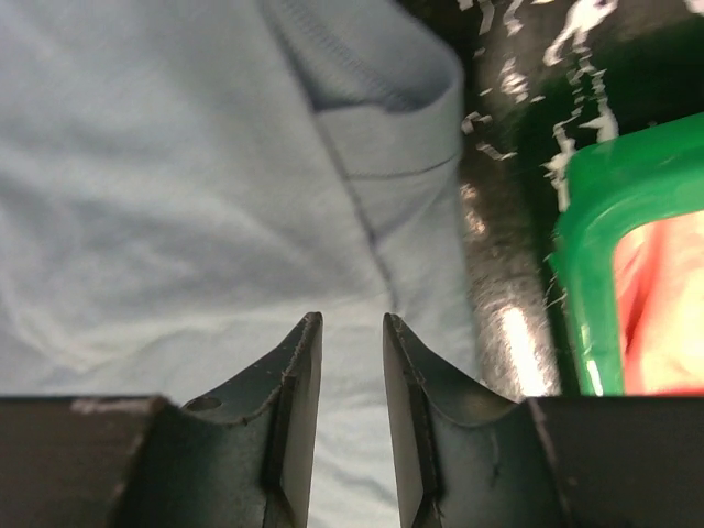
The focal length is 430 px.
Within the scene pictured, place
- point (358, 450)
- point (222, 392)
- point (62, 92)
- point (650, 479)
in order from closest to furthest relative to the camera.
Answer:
1. point (650, 479)
2. point (222, 392)
3. point (62, 92)
4. point (358, 450)

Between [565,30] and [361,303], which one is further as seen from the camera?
[361,303]

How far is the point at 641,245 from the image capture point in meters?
0.159

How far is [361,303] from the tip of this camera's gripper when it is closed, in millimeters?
54

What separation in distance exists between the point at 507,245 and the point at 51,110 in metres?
0.189

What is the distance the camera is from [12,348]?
0.836ft

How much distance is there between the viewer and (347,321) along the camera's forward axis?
0.692ft

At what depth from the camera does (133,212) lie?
7.42 inches

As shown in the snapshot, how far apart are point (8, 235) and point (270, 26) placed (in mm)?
167

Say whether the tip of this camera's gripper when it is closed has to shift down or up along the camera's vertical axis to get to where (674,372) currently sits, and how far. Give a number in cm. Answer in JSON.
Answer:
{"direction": "down", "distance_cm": 2.4}

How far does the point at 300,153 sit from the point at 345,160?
0.057 ft

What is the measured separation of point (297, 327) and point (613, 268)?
8.9 cm

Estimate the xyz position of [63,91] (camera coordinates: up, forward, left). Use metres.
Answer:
(0.066, 0.159, 0.110)

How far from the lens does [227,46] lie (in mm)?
143

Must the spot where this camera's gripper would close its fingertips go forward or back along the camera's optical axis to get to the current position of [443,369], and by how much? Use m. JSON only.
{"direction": "back", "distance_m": 0.053}

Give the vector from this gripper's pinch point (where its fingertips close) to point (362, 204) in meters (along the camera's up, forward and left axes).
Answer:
(0.045, 0.025, -0.004)

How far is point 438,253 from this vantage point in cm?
18.3

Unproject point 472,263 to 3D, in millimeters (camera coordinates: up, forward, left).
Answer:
(2, 186, -50)

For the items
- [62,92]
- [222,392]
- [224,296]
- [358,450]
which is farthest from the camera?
[358,450]

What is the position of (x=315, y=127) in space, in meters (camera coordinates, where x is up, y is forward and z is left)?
(0.051, 0.156, 0.015)

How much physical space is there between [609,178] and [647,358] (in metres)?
0.111

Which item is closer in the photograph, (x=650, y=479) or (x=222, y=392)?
(x=650, y=479)

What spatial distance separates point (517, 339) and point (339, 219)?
10.5 cm

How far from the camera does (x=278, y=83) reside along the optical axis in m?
0.149

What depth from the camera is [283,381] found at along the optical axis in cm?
8.9

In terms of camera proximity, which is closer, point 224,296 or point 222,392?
point 222,392

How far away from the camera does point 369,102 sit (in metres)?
0.151
